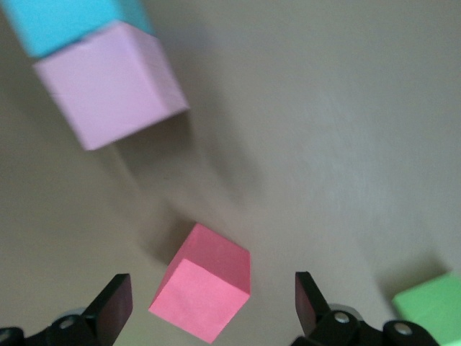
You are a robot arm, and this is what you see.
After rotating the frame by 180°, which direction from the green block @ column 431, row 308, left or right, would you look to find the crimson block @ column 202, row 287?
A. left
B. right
B

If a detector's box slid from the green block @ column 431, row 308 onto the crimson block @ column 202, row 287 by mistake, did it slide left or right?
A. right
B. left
B

